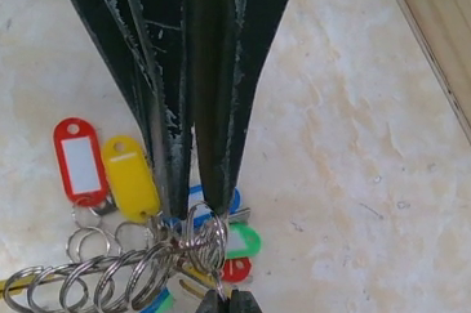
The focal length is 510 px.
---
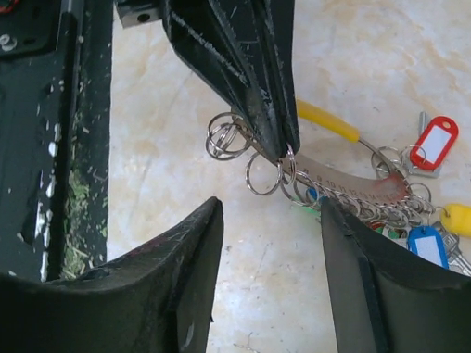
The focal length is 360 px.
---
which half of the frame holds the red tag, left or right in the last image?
Right
